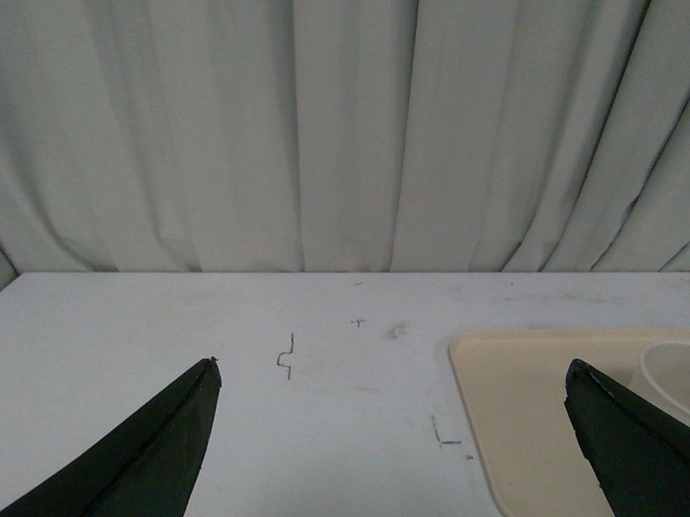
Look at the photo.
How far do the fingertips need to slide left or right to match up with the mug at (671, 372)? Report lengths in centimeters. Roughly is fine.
Probably 27 centimeters to the right.

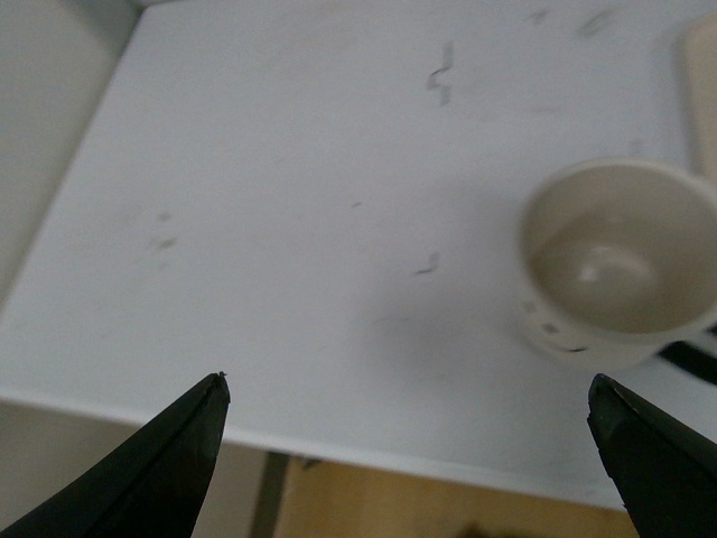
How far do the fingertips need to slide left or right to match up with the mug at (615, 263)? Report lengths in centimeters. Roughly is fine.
Probably 14 centimeters to the right.

